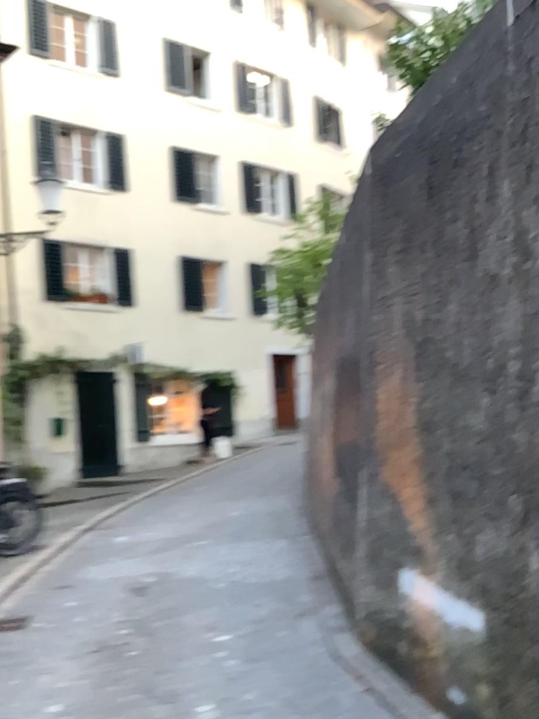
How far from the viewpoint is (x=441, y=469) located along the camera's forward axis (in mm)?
4004

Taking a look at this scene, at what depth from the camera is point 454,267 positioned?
3.94 meters

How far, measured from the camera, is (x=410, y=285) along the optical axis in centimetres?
442

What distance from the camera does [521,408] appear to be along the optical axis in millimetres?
3297

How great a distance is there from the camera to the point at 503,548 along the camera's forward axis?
3.36 metres

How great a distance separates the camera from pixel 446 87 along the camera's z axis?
4.21m

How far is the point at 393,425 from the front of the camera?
4.59m

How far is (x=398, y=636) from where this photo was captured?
4397 mm

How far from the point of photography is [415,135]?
458 cm
